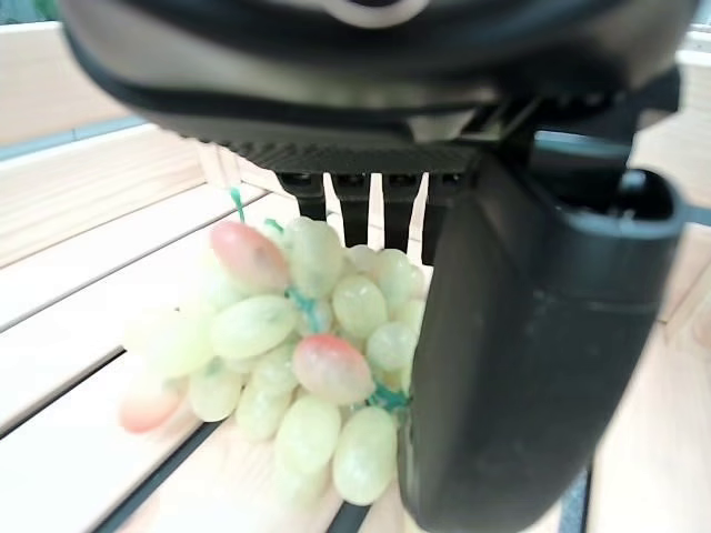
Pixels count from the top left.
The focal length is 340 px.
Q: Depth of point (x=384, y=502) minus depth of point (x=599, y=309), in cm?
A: Approx. 6.6cm
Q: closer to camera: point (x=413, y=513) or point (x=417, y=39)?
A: Point (x=417, y=39)
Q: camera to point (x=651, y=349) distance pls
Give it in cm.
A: Approx. 18.1cm
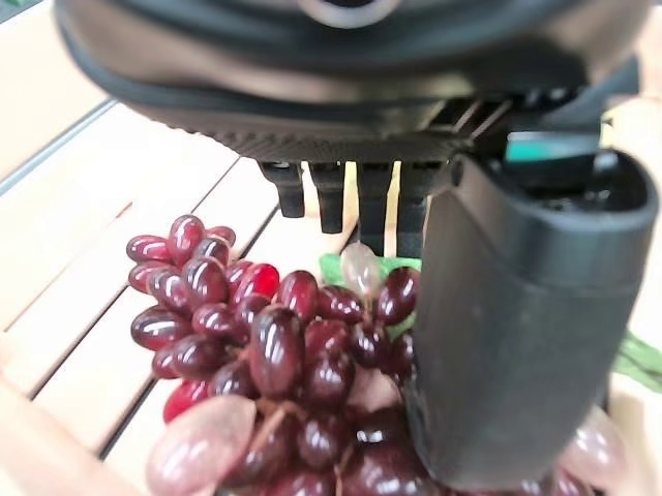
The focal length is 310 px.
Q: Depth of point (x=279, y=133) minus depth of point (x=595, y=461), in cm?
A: Approx. -4.1cm
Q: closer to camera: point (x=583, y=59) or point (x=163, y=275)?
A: Point (x=583, y=59)
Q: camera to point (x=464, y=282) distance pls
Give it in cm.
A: Approx. 6.4cm
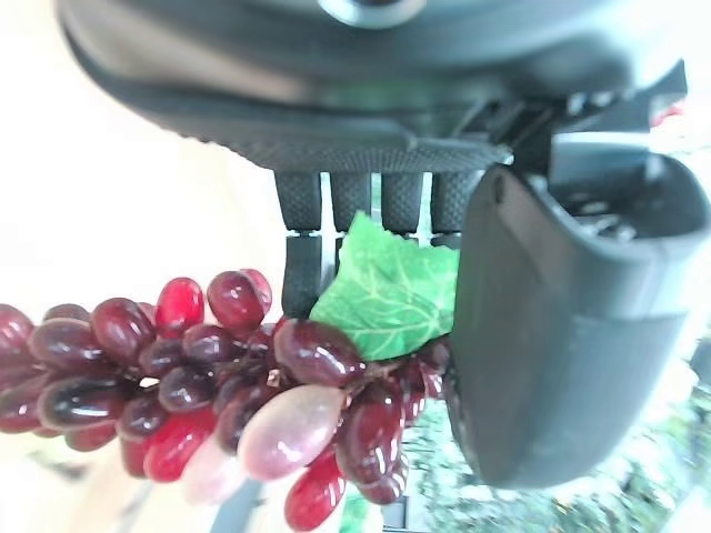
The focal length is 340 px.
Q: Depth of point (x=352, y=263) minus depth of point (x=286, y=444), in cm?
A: Approx. 2.1cm
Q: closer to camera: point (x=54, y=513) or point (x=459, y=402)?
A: Point (x=459, y=402)
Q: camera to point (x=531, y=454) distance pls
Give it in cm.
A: Approx. 7.0cm
